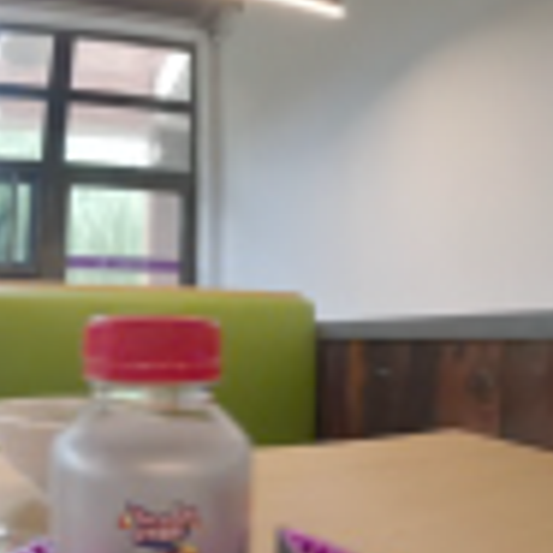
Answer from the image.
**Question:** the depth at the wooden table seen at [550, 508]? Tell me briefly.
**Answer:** Roughly 0.45 meters from the viewpoint.

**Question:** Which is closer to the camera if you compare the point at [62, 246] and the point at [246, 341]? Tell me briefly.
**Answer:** Looks like the point at [246, 341].

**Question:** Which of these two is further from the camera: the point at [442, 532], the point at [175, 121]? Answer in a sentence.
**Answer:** That would be the point at [175, 121].

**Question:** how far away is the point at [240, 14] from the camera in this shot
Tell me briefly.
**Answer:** Estimated at 3.00 meters.

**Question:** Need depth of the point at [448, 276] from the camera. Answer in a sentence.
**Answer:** The camera is 1.41 meters from the point at [448, 276].

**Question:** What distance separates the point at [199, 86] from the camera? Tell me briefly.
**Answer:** Maybe 3.44 meters.

